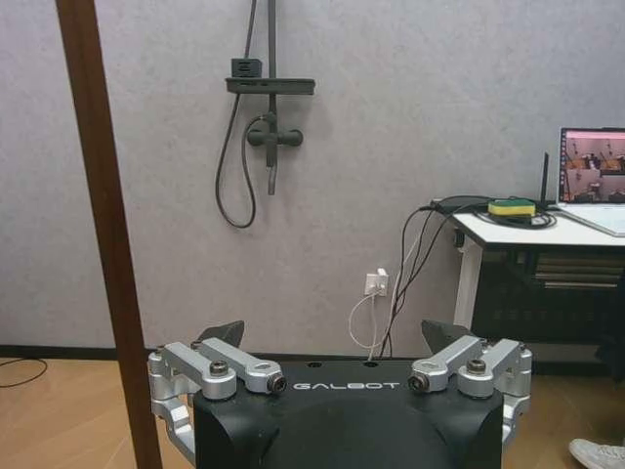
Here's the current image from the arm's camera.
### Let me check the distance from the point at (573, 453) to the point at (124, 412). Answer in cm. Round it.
My estimate is 151 cm.

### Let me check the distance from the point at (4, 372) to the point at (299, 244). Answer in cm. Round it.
My estimate is 135 cm.

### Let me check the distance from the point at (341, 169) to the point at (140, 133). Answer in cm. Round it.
My estimate is 73 cm.

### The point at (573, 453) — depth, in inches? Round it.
Its depth is about 47 in.

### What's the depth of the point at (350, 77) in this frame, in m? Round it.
The point at (350, 77) sits about 1.29 m away.

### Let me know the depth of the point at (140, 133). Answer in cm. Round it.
It's roughly 137 cm from the lens.

